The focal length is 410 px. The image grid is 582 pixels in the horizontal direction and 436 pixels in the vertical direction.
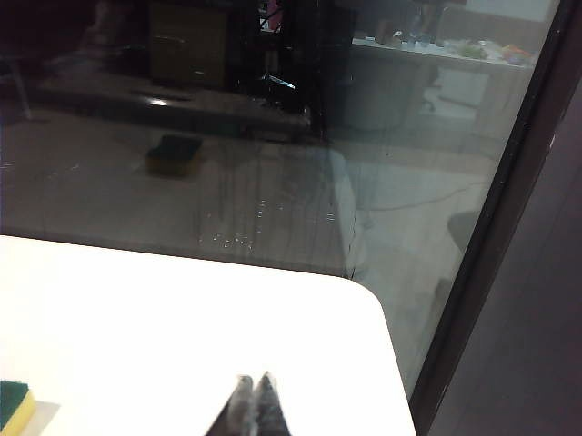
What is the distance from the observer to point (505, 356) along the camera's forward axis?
0.49 meters

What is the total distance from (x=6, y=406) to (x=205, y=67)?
1.024 feet

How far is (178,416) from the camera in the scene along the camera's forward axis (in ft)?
0.99

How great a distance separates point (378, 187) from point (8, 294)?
0.38 m

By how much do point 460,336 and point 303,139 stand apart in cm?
30.6

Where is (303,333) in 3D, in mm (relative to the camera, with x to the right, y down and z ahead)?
(7, 111, 393)

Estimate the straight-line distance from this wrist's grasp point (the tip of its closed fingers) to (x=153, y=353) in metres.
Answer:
0.29

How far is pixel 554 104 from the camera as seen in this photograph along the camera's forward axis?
0.39 m

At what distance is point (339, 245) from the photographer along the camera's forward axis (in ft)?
1.63

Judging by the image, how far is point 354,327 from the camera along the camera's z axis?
16.16 inches

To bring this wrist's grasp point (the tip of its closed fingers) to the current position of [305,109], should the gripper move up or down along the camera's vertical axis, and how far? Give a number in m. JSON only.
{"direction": "up", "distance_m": 0.146}

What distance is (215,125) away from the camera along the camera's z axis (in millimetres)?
422

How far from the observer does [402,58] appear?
0.40m

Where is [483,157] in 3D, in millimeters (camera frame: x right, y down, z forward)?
(205, -65, 454)

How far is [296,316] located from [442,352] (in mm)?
243

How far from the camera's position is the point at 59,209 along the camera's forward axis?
1.513 ft

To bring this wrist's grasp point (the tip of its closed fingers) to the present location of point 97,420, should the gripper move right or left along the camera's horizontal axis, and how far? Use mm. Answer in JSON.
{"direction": "left", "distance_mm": 130}

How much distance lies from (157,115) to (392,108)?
0.24 metres

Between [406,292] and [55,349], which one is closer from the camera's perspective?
[55,349]

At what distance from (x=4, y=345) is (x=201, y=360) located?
0.16 metres

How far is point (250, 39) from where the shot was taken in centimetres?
38.5

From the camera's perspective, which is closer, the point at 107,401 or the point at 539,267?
the point at 107,401

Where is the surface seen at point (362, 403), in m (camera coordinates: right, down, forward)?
(0.053, 0.150, 0.333)

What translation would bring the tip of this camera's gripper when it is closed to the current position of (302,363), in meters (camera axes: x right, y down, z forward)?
(0.014, 0.091, 0.265)
